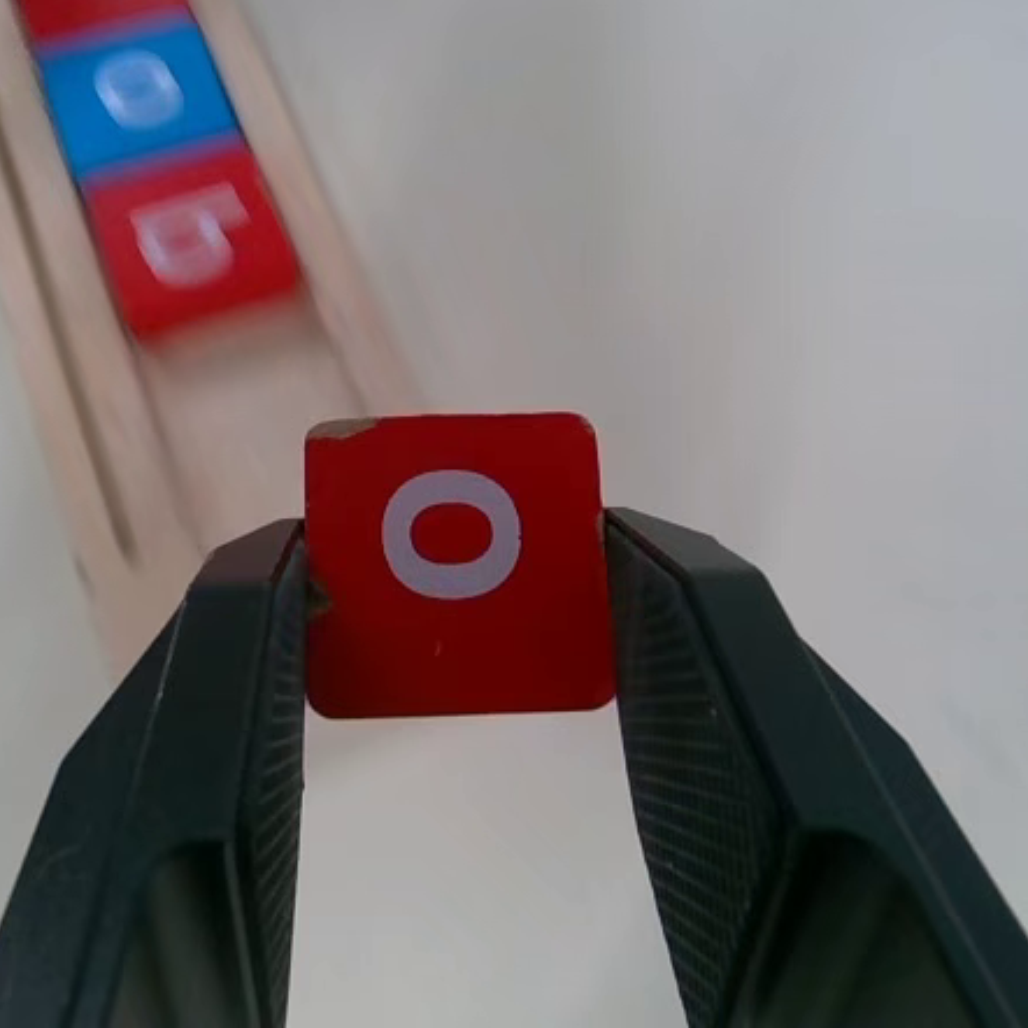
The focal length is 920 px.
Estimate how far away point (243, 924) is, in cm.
6.3
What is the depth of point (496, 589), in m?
0.096
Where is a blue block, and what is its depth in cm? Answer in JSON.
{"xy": [138, 96], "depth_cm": 16.7}
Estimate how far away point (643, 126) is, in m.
0.190
